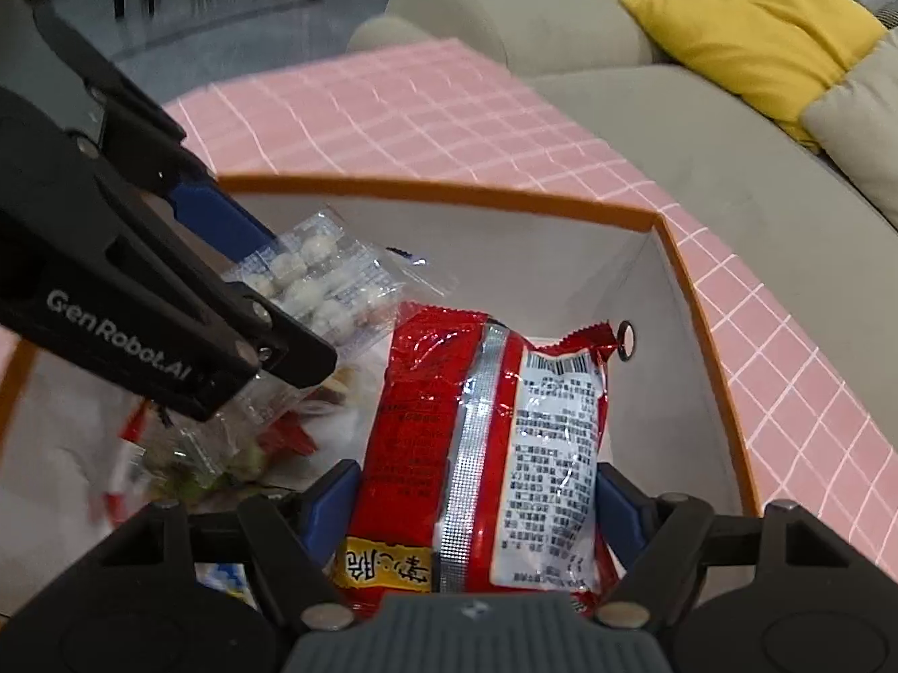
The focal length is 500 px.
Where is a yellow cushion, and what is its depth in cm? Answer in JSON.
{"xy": [765, 29], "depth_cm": 56.6}
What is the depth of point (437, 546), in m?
0.110
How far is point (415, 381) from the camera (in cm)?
13.4
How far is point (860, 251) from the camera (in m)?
0.452
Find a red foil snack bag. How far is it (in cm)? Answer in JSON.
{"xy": [478, 483], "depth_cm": 11.7}
